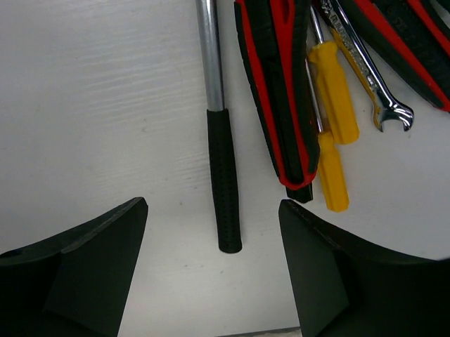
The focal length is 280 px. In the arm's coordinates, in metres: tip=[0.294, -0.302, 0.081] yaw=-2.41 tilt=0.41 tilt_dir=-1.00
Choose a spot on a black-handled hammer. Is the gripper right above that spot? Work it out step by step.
Black-handled hammer: at (223, 182)
Where the gripper would land: (209, 163)
Offset right in the image ≈ 0.011 m
Offset up in the image ≈ -0.015 m
Image right, in the arm's axes = (cos(yaw), sin(yaw)) = (cos(-2.41), sin(-2.41)) = (-0.744, -0.668)
Image up, in the arm's axes = (-sin(yaw), cos(yaw)) = (0.668, -0.744)
Move = offset right · image right + offset up · image up = 0.011 · (-0.744, -0.668) + (-0.015) · (0.668, -0.744) = (-0.018, 0.004) m
New position = tip + move = (0.294, -0.302) + (-0.018, 0.004) = (0.276, -0.298) m
Length of the move = √((-0.018)² + 0.004²) = 0.018 m
Lined up (within 0.02 m)? 0.018 < 0.02, so yes
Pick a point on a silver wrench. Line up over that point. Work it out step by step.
Silver wrench: at (373, 77)
Where the gripper would land: (209, 163)
Offset right in the image ≈ 0.102 m
Offset up in the image ≈ 0.059 m
Image right, in the arm's axes = (cos(yaw), sin(yaw)) = (cos(-2.41), sin(-2.41)) = (-0.744, -0.668)
Image up, in the arm's axes = (-sin(yaw), cos(yaw)) = (0.668, -0.744)
Move = offset right · image right + offset up · image up = 0.102 · (-0.744, -0.668) + 0.059 · (0.668, -0.744) = (-0.036, -0.112) m
New position = tip + move = (0.294, -0.302) + (-0.036, -0.112) = (0.258, -0.414) m
Length of the move = √((-0.036)² + (-0.112)²) = 0.118 m
Lined up to begin with (within 0.02 m)? 0.118 ≥ 0.02, so no
